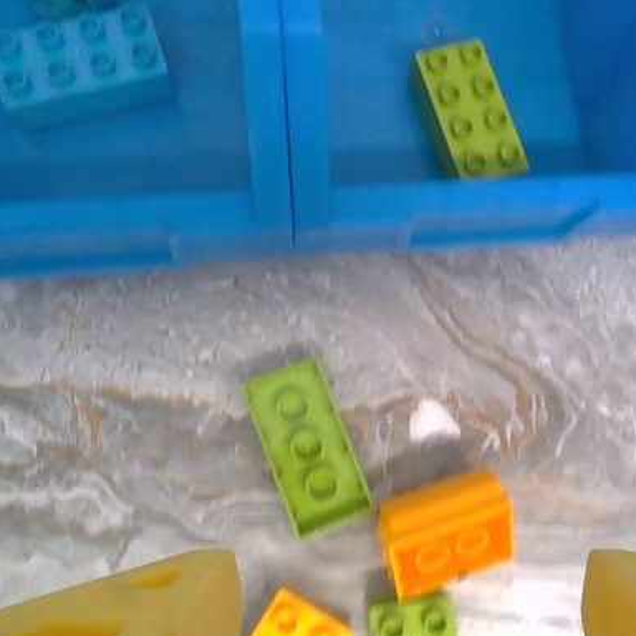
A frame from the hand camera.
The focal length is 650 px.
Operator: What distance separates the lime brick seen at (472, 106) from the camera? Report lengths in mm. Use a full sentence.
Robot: The z-distance from the camera to the lime brick seen at (472, 106) is 277 millimeters.
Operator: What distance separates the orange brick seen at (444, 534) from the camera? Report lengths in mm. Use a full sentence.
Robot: The z-distance from the camera to the orange brick seen at (444, 534) is 235 millimeters.
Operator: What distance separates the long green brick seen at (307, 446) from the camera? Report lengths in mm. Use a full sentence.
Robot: The z-distance from the camera to the long green brick seen at (307, 446) is 253 millimeters.
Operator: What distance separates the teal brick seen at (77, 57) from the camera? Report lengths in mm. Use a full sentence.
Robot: The z-distance from the camera to the teal brick seen at (77, 57) is 253 millimeters.
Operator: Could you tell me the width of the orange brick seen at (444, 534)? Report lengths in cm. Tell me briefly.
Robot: The orange brick seen at (444, 534) is roughly 4.9 centimeters across.
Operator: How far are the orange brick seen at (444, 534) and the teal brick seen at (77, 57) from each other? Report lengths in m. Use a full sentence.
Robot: In the real scene, the orange brick seen at (444, 534) and the teal brick seen at (77, 57) are separated by 0.232 meters, point to point.
